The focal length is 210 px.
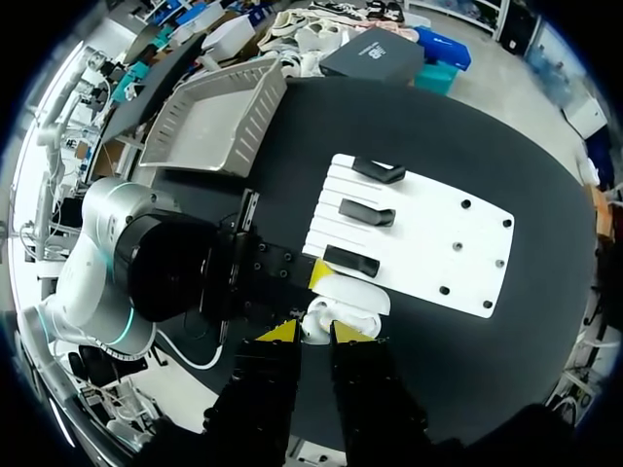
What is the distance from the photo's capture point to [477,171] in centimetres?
22.6

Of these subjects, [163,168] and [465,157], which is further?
[163,168]

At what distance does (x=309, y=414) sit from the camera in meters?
0.28

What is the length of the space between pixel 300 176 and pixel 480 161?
29.1 centimetres

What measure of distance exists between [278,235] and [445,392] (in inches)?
14.83

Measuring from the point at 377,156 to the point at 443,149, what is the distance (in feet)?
0.35

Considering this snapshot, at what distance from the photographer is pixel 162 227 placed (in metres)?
0.10

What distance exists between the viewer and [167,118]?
0.36 metres

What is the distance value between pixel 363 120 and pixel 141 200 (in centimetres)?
31.9

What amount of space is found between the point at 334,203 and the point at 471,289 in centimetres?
22.9

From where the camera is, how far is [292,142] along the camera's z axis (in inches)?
12.14

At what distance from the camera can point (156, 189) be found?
0.41m

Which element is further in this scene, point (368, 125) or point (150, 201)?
point (368, 125)

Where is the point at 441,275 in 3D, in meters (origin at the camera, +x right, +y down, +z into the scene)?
(0.165, 0.041, 0.232)

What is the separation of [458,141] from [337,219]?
0.24 metres

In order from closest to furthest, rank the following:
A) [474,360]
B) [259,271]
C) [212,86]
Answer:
[259,271]
[474,360]
[212,86]

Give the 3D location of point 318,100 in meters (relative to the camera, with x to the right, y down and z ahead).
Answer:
(0.005, -0.257, 0.302)

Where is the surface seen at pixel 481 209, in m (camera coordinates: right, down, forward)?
(0.233, -0.049, 0.218)

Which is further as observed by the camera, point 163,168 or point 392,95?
point 163,168

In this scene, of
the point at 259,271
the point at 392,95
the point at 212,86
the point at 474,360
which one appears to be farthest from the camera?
the point at 212,86

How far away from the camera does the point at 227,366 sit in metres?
0.32

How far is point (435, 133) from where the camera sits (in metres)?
0.25

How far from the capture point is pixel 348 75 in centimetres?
42.1
